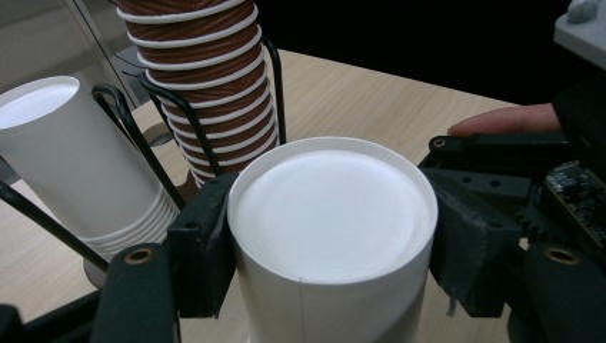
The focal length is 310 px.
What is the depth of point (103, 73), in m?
1.417
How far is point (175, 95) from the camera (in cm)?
19.9
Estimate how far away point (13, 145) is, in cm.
16.0
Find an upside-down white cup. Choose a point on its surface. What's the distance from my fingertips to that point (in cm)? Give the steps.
Where the fingertips would meet: pixel (329, 192), depth ≈ 11.4 cm
Upside-down white cup: pixel (332, 215), depth ≈ 8.0 cm
Ahead = object depth − fingertip depth = 8.0 − 11.4 = -3.4 cm
Right of the fingertips ≈ -0.2 cm
Down from the fingertips ≈ 0.4 cm
Total distance = √(ahead² + right² + down²) = √((-3.4)² + (-0.2)² + 0.4²) = 3.4 cm
